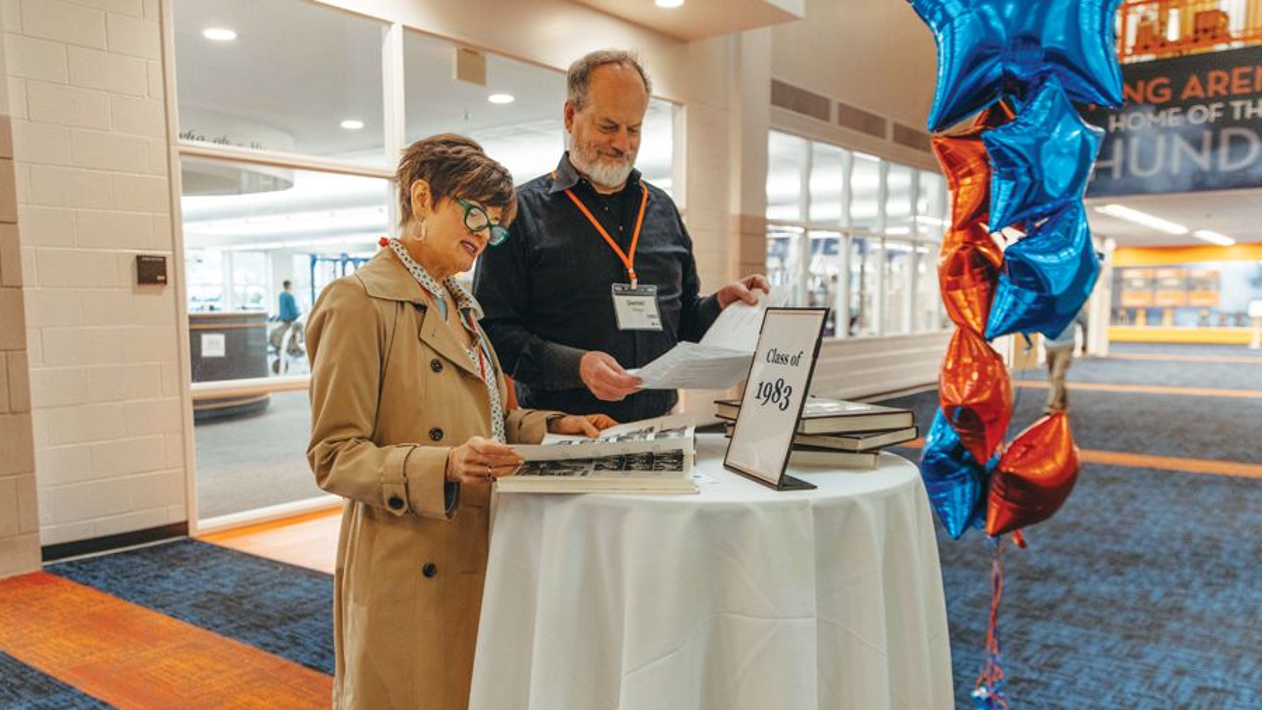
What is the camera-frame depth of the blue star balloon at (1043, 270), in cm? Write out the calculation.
Opposite edges: (1059, 204), (1059, 335)
Real size across the view ≈ 32.4 cm
Size in the image = 335 − 204 = 131 px
Focal length ≈ 940 px
Distance = focal length × real size / size in the image = 940 × 32.4 / 131 = 232.5 cm
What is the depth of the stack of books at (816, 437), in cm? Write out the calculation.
Opposite edges: (725, 432), (919, 434)
Real size across the view ≈ 31.8 cm
Size in the image = √((919 − 725)² + (434 − 432)²) = 194 px
Distance = focal length × real size / size in the image = 940 × 31.8 / 194 = 154.1 cm
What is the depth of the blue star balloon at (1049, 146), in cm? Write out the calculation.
Opposite edges: (1042, 83), (1042, 225)
Real size across the view ≈ 34.6 cm
Size in the image = 225 − 83 = 142 px
Distance = focal length × real size / size in the image = 940 × 34.6 / 142 = 229.0 cm
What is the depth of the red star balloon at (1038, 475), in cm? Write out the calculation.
Opposite edges: (1069, 420), (988, 536)
Real size across the view ≈ 38.0 cm
Size in the image = √((1069 − 988)² + (536 − 420)²) = 141 px
Distance = focal length × real size / size in the image = 940 × 38.0 / 141 = 253.3 cm
